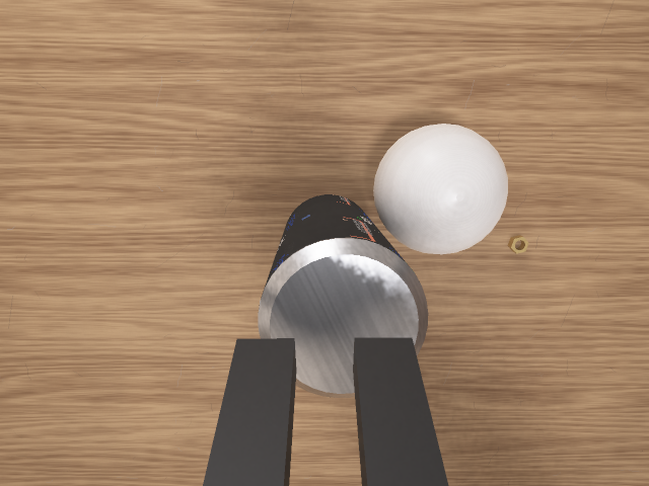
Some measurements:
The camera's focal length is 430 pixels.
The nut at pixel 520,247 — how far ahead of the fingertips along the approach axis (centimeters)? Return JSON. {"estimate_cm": 14.7}
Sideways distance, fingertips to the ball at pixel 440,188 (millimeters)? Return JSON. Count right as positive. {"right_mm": 52}
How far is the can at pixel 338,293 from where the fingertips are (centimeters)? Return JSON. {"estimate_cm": 2.7}
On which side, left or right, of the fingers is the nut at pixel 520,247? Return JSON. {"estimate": "right"}
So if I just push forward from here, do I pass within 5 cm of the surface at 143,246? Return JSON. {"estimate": false}
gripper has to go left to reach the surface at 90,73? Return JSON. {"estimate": true}
